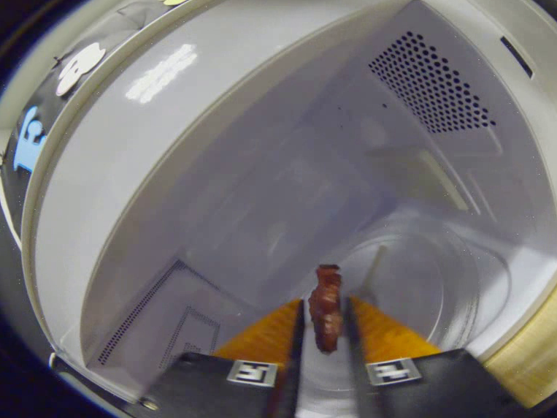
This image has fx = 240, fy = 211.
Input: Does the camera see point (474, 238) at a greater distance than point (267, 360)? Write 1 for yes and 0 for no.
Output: 1
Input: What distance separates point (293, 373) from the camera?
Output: Approximately 2.5 in.
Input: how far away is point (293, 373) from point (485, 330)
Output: Approximately 4.8 in.
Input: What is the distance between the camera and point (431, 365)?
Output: Approximately 1.9 in.
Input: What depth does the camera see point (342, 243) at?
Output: Approximately 11.3 in.
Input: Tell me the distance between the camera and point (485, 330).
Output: Approximately 3.2 in.
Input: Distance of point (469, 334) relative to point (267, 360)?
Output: Approximately 5.0 in.
